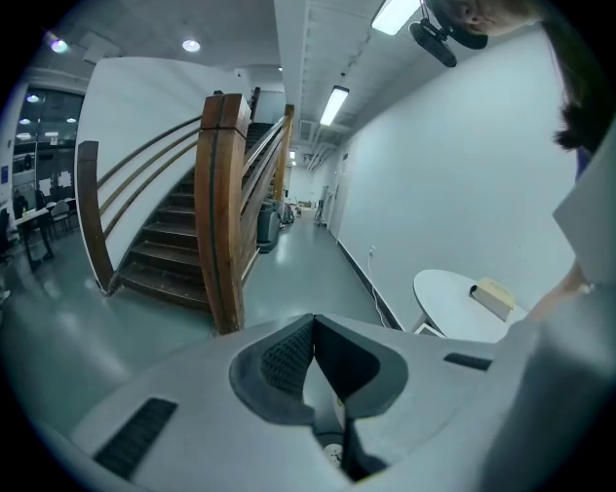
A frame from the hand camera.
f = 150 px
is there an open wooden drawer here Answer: no
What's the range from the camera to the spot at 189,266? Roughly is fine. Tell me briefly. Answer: 101 centimeters, roughly.
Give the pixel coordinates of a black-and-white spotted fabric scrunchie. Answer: I can't answer that: there isn't a black-and-white spotted fabric scrunchie in the photo.
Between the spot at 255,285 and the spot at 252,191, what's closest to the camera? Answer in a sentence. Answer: The spot at 252,191 sits closer.
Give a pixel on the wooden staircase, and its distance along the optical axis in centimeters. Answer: 225,212, 54 centimeters
